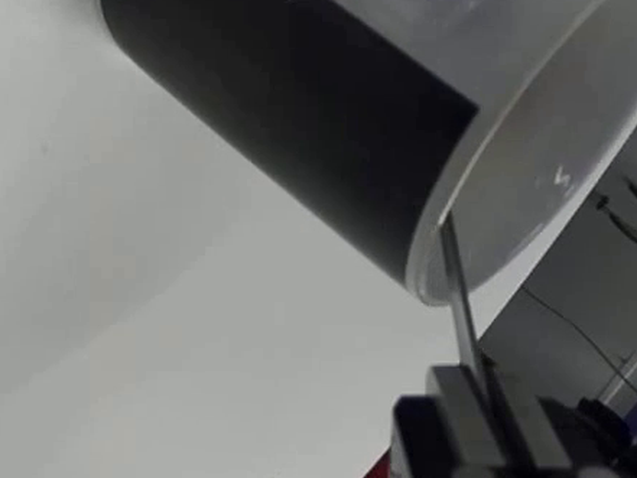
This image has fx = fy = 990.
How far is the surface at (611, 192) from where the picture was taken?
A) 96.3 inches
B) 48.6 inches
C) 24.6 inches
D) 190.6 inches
A
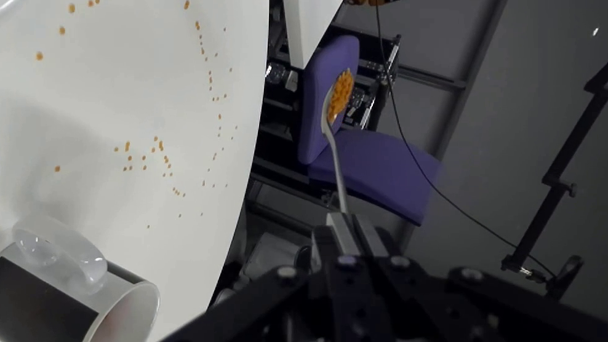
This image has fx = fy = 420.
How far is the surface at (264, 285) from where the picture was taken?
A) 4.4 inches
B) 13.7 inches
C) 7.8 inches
A
